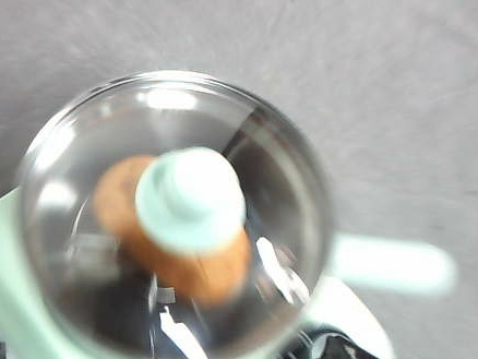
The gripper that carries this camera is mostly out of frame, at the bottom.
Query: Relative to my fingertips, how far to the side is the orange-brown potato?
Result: right 0.022 m
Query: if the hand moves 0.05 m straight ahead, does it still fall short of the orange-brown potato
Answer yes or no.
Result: yes
